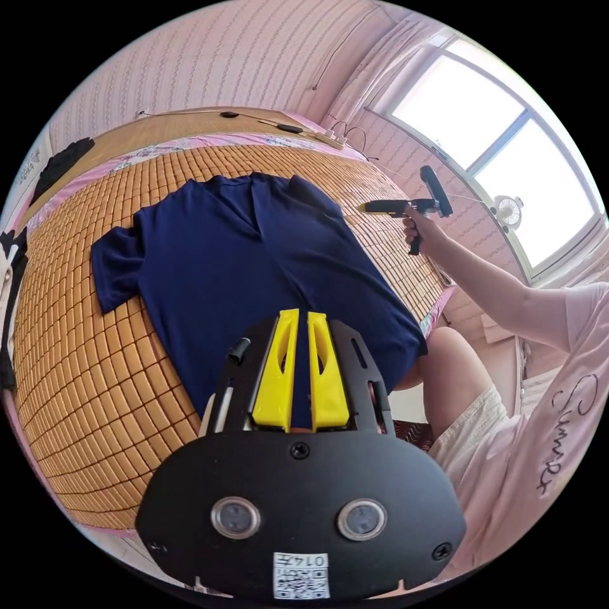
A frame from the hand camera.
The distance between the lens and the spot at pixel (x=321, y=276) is 0.380 m.
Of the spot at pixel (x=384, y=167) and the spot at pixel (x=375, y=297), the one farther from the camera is the spot at pixel (x=384, y=167).
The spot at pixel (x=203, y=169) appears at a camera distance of 0.399 m.
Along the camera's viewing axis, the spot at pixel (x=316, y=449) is 0.046 m out.
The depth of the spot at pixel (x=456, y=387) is 0.365 m.
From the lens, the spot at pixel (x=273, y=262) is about 0.358 m away.
